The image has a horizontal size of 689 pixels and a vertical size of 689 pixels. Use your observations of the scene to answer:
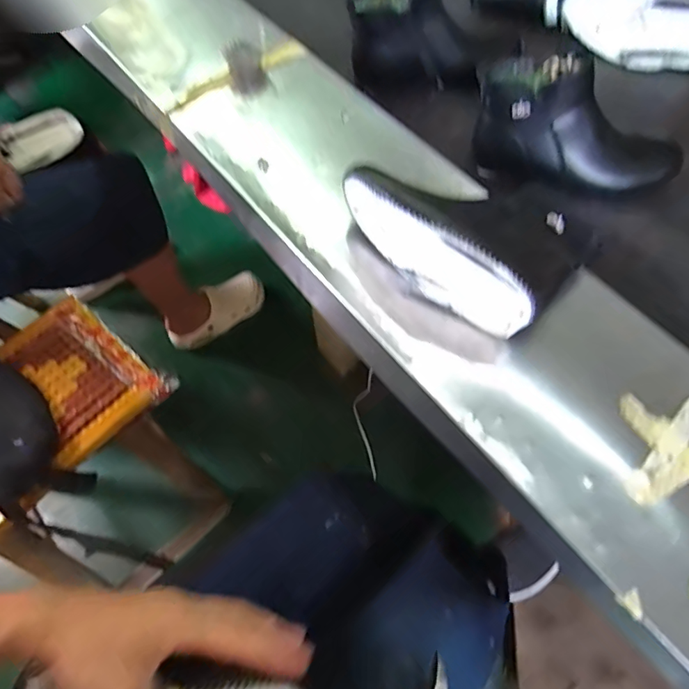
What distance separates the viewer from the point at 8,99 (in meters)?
1.664

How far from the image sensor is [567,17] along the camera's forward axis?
0.740m

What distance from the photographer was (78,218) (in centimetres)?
82.8

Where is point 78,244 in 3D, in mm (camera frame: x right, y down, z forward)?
(-457, -172, 849)

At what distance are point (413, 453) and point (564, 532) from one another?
2.753 ft

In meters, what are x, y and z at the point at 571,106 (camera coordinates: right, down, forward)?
(0.253, -0.266, 0.552)

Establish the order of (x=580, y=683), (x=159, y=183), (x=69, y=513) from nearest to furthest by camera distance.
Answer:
(x=580, y=683) → (x=69, y=513) → (x=159, y=183)

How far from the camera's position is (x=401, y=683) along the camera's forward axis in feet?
1.520

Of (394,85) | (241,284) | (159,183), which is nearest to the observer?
(394,85)

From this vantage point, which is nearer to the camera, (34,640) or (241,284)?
(34,640)

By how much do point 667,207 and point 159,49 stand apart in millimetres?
760

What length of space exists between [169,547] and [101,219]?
62.1 centimetres

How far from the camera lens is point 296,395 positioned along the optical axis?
1.268 metres

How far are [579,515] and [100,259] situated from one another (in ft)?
2.816

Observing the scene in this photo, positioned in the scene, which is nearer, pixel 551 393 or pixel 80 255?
pixel 551 393

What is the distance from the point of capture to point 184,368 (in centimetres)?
125.4

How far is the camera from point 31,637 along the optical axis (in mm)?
333

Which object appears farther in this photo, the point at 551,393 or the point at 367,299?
the point at 367,299

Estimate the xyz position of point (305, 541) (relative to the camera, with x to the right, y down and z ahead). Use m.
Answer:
(-0.043, 0.218, 0.545)

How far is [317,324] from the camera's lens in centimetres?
107.5

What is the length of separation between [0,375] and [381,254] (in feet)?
1.929

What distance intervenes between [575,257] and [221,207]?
1.260m

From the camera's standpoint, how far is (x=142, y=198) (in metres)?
0.861
